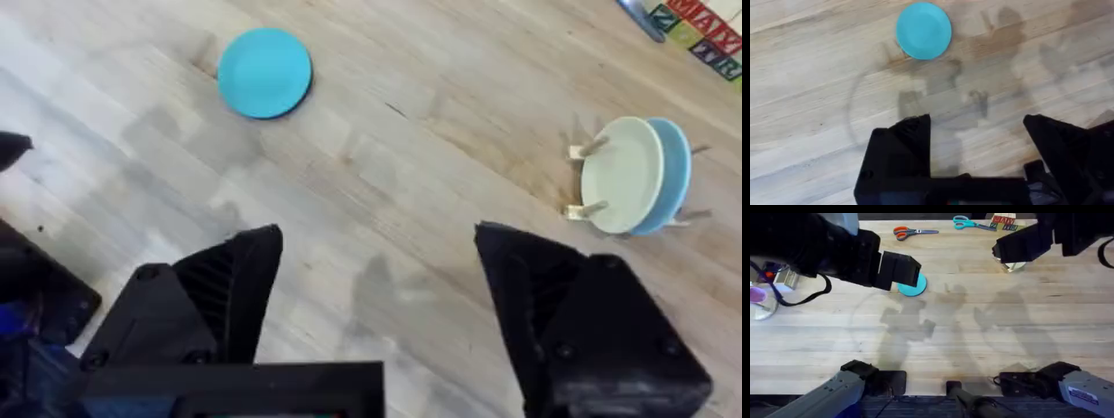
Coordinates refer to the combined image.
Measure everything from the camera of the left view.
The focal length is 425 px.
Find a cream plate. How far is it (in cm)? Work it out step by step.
Pixel: (620, 175)
Edge pixels: (596, 227), (648, 122)
Size in pixels = sqrt((648 - 596)^2 + (227 - 122)^2) = 117 px
True size: about 11.5 cm
Depth = focal length * true size / size in pixels = 425 * 11.5 / 117 = 41.8 cm
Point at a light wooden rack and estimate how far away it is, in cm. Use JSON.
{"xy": [576, 213], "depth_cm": 46.4}
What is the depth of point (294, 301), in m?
0.486
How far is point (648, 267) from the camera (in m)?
0.467
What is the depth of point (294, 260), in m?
0.492
